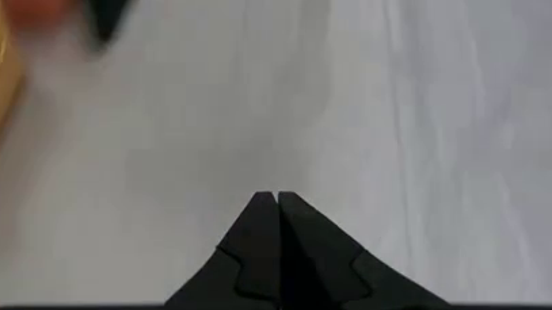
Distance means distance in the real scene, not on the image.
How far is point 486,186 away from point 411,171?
0.039 m

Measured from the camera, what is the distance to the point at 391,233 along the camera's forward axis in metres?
0.236

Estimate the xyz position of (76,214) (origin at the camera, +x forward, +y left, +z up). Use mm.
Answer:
(243, 115, -34)

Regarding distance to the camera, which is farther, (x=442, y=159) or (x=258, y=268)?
(x=442, y=159)

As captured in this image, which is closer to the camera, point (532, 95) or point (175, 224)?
point (175, 224)

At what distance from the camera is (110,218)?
242 millimetres

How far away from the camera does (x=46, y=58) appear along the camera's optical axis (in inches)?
12.16

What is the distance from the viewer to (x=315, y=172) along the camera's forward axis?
25.6cm

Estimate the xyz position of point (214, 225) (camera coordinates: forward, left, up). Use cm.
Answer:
(23.9, 3.4, -3.8)

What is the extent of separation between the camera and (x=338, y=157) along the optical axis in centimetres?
26.0

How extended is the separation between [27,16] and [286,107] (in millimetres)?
217

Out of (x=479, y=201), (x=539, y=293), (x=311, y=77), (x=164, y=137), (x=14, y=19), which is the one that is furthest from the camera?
(x=14, y=19)

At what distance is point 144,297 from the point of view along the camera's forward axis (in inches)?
8.66

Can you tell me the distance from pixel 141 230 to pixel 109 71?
5.02 inches

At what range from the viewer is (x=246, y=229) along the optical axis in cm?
8.3

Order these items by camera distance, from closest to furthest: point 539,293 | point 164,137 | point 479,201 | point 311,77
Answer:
1. point 539,293
2. point 479,201
3. point 164,137
4. point 311,77

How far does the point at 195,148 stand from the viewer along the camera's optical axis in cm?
26.5

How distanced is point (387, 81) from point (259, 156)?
0.323ft

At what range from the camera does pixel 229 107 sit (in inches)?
11.07

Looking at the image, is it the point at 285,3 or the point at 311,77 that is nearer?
the point at 311,77

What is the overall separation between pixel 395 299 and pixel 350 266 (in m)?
0.011

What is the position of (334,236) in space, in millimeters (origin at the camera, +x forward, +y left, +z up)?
(81, -10, -15)

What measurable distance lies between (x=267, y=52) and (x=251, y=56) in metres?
0.012
